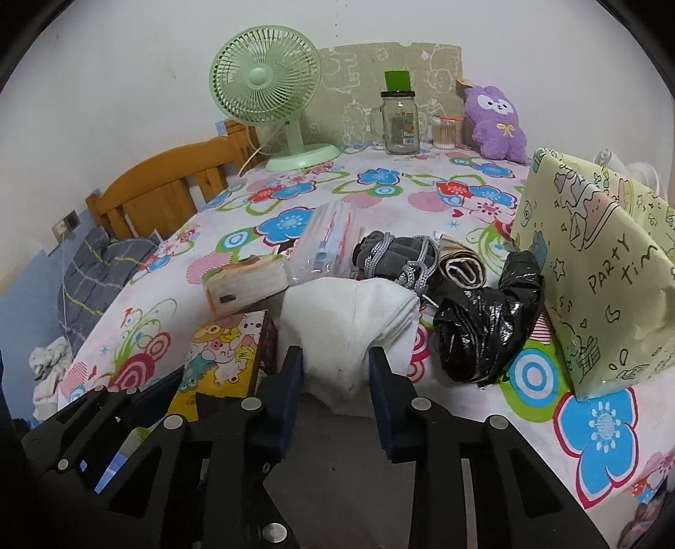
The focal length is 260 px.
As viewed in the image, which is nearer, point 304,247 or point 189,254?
point 304,247

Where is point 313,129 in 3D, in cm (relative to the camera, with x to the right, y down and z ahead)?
(-5.7, -41.8, 58.8)

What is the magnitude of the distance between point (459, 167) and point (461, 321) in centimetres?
40.0

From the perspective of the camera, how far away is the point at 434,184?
1.082 feet

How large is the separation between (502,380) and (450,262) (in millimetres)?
74

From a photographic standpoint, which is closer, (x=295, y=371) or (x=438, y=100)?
(x=295, y=371)

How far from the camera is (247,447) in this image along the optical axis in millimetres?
60

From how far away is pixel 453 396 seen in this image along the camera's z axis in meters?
0.12

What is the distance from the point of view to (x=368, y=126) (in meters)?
0.56

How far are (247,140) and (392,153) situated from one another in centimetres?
38.3

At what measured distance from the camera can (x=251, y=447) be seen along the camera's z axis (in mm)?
64

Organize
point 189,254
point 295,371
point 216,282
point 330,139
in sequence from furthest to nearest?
point 330,139
point 189,254
point 216,282
point 295,371

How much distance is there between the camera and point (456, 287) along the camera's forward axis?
0.379 feet

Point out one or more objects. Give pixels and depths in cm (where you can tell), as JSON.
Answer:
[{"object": "orange tissue pack", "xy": [244, 283], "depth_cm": 15.4}, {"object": "purple plush", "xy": [494, 123], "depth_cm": 39.0}, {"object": "yellow-green wrapped box", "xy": [591, 270]}, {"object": "jar", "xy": [401, 123], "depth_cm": 42.6}, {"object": "crumpled black bag", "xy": [485, 330], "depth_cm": 10.1}, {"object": "fan", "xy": [269, 93], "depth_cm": 35.3}]

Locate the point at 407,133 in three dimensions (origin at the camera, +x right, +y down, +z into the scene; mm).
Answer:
(144, -312, 438)

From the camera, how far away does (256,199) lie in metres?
0.39

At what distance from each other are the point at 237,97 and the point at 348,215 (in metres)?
0.38

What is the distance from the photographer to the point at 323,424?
0.397ft
